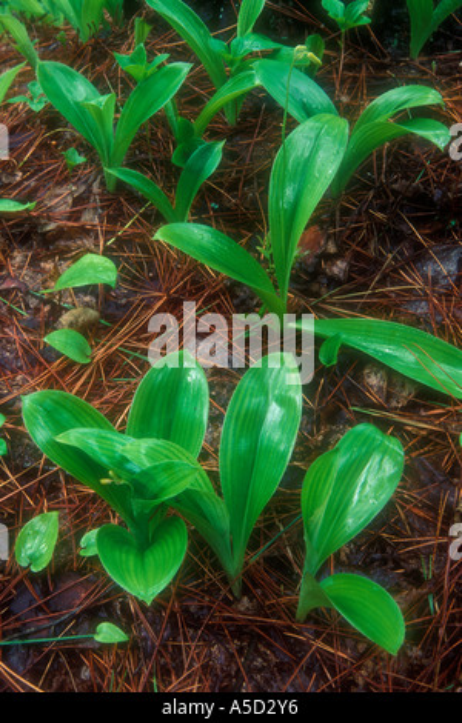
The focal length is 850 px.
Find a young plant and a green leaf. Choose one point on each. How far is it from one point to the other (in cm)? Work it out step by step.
Young plant: at (131, 471), depth ~ 66.3 cm
Green leaf: at (257, 442), depth ~ 72.6 cm
Offset in the image plane ~ 10.2 cm
Depth offset = 72.6 - 66.3 = 6.3 cm
Distance = sqrt(offset in the image plane**2 + depth offset**2) = sqrt(10.2**2 + 6.3**2) = 12.0 cm
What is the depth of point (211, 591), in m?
0.75
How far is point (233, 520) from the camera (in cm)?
72.4
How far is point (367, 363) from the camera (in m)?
0.86
